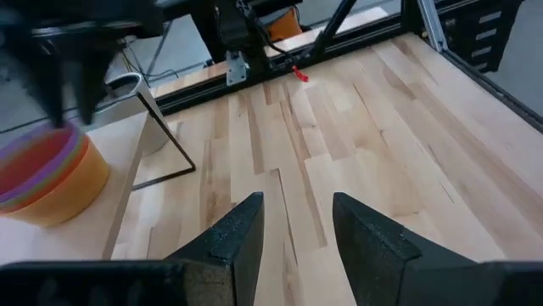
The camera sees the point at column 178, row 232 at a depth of 437 millimetres.
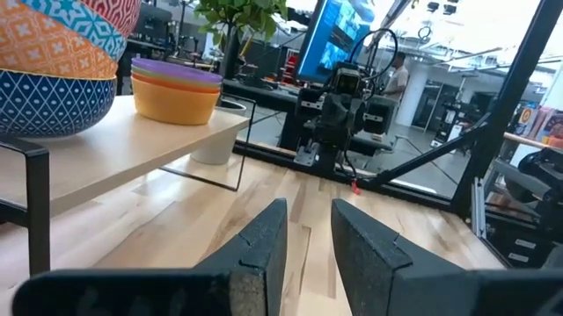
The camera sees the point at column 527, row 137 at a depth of 2864 millimetres.
